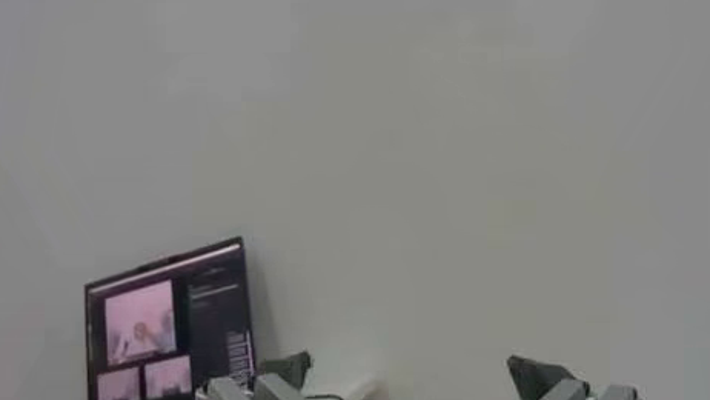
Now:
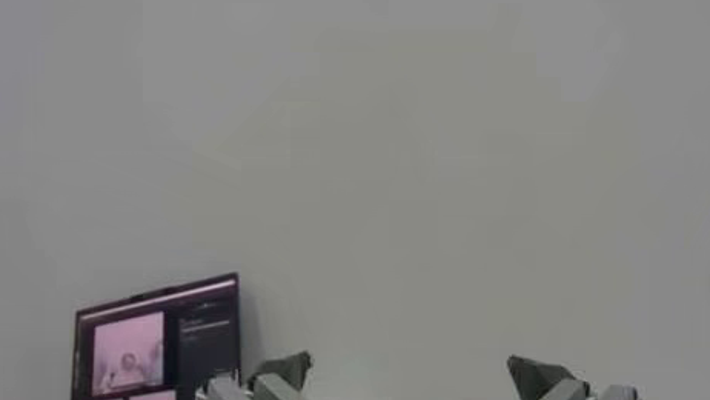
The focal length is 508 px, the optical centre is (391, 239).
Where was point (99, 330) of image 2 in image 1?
[109, 301]
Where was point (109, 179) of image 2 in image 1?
[106, 151]
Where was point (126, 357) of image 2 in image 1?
[138, 327]
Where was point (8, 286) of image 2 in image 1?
[15, 265]
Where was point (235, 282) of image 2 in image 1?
[241, 246]
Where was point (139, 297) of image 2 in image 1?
[146, 267]
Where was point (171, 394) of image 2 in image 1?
[185, 359]
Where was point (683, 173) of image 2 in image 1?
[686, 109]
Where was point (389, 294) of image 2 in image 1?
[395, 249]
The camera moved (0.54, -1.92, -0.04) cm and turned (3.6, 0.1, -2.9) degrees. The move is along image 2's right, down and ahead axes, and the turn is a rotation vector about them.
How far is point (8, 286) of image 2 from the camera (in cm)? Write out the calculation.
Same point in image 1: (15, 265)
Lens distortion: small
Corrected for the turn = (15, 265) rotated by (-3.6, -0.1, 2.9) degrees = (10, 278)
Shift in y = 278 − 286 = -8 px, too small to triangulate
Depth by eye ≈ 108.0 cm
